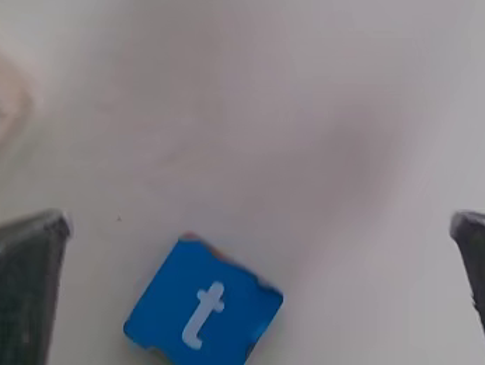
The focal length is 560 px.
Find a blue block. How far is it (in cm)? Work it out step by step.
Location: (205, 310)
Opposite edges: (151, 281), (253, 346)
Apparent size = sqrt((253 - 151)^2 + (346 - 281)^2) = 121 px
True size ≈ 3.0 cm
Distance = focal length * true size / apparent size = 560 * 3.0 / 121 = 13.9 cm
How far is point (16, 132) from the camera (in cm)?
15.0
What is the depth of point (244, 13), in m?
0.156
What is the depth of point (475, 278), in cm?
9.4
